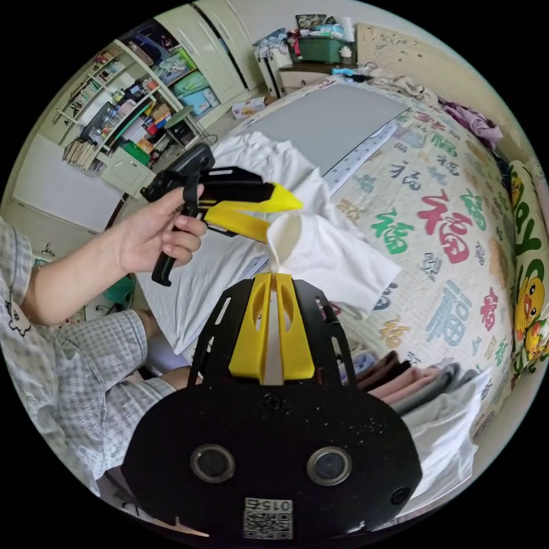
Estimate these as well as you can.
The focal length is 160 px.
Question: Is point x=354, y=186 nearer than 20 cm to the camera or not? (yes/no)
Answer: no

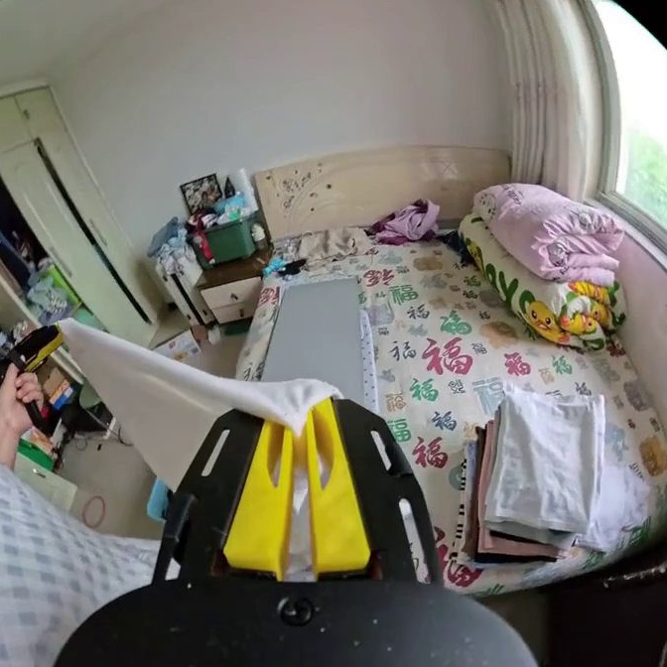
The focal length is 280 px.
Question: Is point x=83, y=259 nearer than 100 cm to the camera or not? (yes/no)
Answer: no

